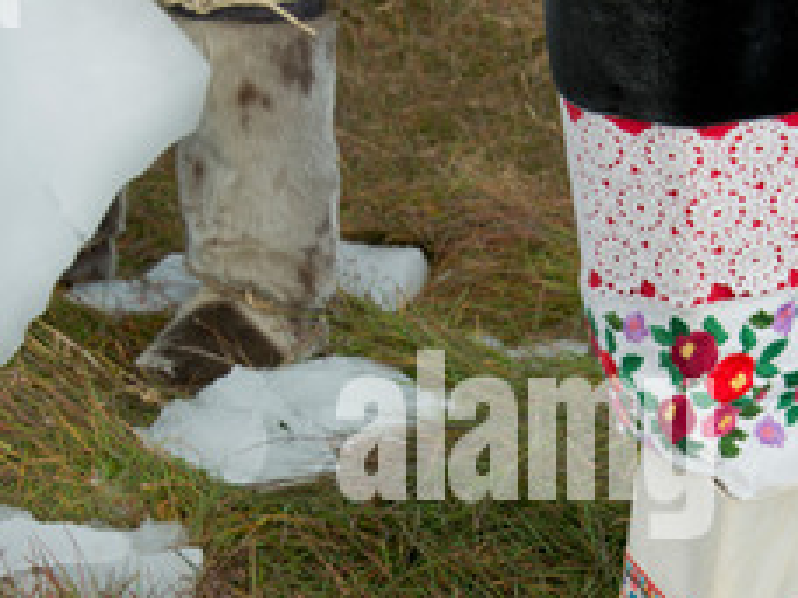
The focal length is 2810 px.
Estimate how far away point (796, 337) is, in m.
1.871
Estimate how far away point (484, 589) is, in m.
2.456
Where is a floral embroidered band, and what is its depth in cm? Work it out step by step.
Pixel: (726, 281)
Edges: (694, 131), (761, 470)
Size in pixels = √((761 - 694)² + (470 - 131)²) = 346 px
Real size ≈ 22.8 cm
Depth = focal length · real size / size in pixels = 2810 · 22.8 / 346 = 185.2 cm
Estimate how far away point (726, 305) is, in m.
1.844
